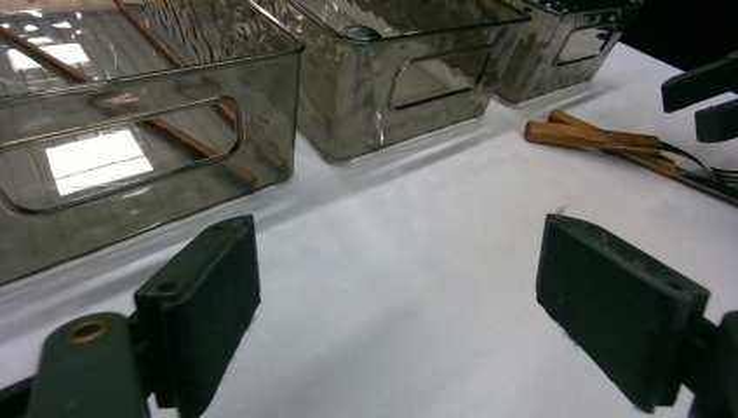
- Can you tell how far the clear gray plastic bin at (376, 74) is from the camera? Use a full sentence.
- In camera coordinates, the clear gray plastic bin at (376, 74) has a depth of 19.5 cm.
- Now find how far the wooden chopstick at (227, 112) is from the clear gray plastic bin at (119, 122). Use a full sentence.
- The vector from the clear gray plastic bin at (119, 122) to the wooden chopstick at (227, 112) has a length of 10.9 cm.
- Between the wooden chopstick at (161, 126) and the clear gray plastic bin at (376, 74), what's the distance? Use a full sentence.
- The 3D distance between the wooden chopstick at (161, 126) and the clear gray plastic bin at (376, 74) comes to 12.8 cm.
